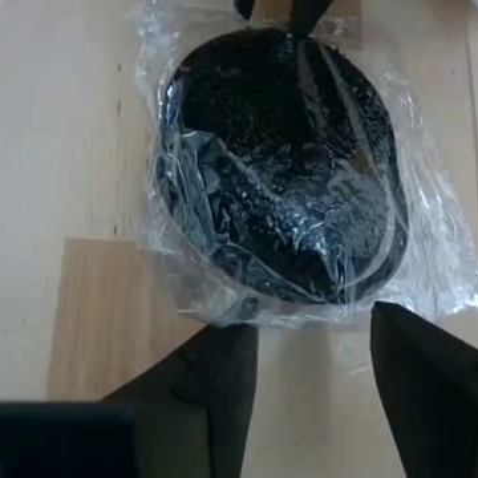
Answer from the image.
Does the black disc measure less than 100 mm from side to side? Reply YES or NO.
YES
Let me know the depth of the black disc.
119 mm
